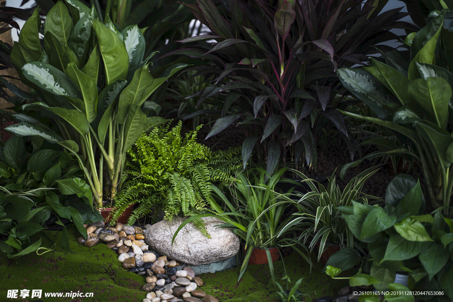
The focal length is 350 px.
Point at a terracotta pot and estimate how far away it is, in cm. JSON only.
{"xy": [261, 255], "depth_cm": 118.0}
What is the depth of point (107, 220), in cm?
124.9
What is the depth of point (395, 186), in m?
0.999
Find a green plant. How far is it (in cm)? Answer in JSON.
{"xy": [256, 213], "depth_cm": 116.2}
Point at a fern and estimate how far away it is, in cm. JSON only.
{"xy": [174, 174], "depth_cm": 126.7}
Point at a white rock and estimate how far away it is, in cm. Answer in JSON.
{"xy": [196, 241], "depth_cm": 116.4}
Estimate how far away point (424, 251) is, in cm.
86.9
